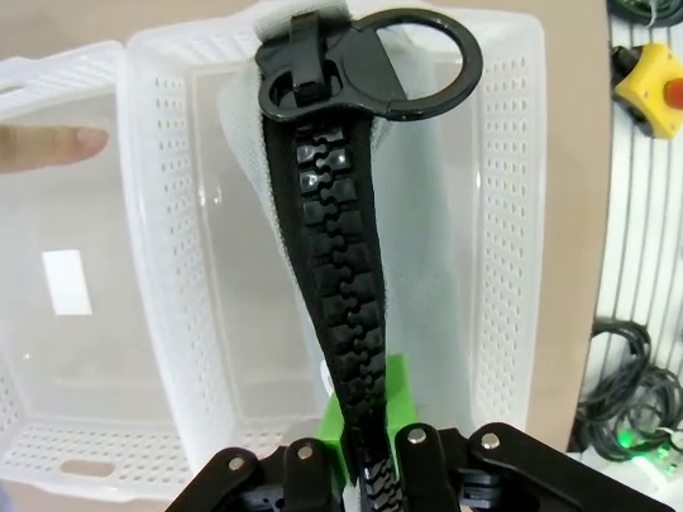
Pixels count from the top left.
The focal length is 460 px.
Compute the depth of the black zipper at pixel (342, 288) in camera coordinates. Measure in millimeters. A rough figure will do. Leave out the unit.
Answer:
115
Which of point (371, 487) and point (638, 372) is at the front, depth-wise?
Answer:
point (371, 487)
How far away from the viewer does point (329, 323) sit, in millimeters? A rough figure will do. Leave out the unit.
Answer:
117
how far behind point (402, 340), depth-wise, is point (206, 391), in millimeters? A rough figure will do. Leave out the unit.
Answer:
137
